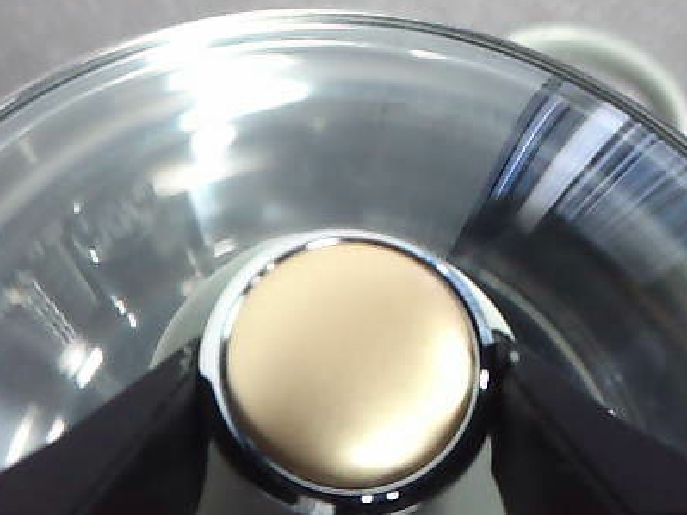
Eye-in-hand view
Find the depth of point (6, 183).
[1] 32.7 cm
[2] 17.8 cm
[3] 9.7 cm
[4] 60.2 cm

2

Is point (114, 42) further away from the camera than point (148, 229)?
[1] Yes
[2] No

1

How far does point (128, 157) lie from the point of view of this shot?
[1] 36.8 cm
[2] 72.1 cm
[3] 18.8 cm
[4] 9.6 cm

3

